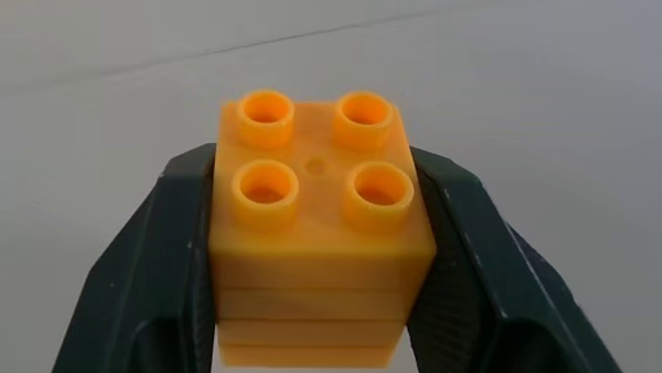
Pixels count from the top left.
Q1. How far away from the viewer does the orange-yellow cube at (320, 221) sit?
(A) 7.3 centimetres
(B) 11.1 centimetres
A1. (A) 7.3 centimetres

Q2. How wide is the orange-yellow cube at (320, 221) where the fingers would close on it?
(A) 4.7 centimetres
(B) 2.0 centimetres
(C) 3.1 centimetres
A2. (C) 3.1 centimetres

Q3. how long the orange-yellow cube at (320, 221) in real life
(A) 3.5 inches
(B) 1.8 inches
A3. (B) 1.8 inches

